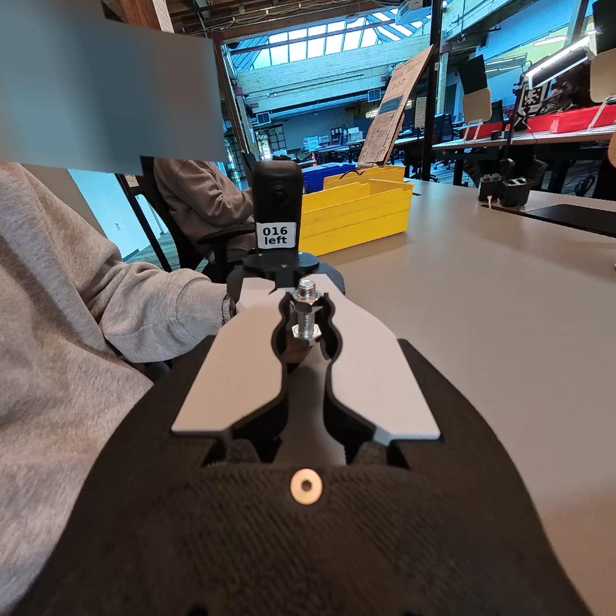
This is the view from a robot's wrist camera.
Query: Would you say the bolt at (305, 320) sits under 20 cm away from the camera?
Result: yep
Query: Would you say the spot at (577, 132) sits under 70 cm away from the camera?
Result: nope
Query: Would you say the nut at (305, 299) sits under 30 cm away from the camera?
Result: yep
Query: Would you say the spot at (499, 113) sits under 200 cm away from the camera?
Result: nope
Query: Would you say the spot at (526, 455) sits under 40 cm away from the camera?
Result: yep
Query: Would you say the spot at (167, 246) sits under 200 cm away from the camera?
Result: nope
